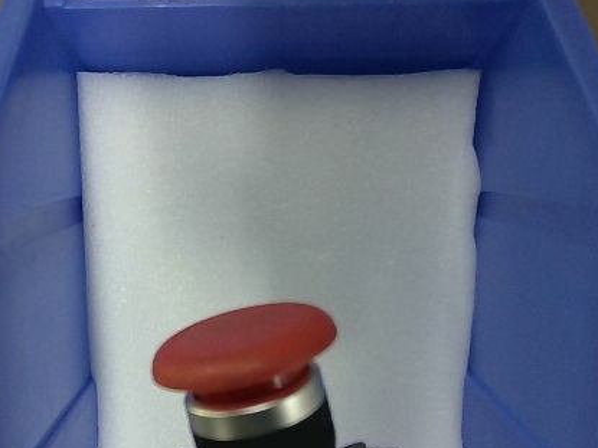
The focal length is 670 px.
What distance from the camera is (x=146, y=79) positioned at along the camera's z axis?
0.281 metres

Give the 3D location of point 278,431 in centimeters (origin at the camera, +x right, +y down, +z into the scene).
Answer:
(-0.4, 4.6, 14.6)

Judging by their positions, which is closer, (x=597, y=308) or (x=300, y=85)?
(x=597, y=308)

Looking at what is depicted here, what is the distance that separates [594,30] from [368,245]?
0.145 m

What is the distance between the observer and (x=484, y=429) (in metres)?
0.280

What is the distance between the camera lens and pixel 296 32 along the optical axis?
0.262m

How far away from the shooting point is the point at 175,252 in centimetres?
28.8

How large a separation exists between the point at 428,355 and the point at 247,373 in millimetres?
170

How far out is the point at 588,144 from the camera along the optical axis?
21.6 cm

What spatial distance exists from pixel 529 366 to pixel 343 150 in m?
0.113

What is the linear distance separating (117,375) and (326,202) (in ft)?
0.399

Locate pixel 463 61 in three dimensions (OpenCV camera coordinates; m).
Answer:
(0.068, -0.068, 0.287)

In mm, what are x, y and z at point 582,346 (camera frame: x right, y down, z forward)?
(90, 39, 219)

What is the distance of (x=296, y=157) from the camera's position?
0.288 meters

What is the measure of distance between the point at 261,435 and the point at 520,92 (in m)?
0.173

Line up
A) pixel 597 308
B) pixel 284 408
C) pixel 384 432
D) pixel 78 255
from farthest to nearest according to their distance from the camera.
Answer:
pixel 384 432 → pixel 78 255 → pixel 597 308 → pixel 284 408

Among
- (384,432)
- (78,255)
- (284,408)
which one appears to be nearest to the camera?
(284,408)

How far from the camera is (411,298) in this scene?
0.297 metres

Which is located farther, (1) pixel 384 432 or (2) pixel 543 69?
(1) pixel 384 432

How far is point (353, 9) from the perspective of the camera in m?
0.252

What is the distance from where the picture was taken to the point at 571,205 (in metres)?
0.225

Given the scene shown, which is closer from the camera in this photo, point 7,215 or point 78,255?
point 7,215

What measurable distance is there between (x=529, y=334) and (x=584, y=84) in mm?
92
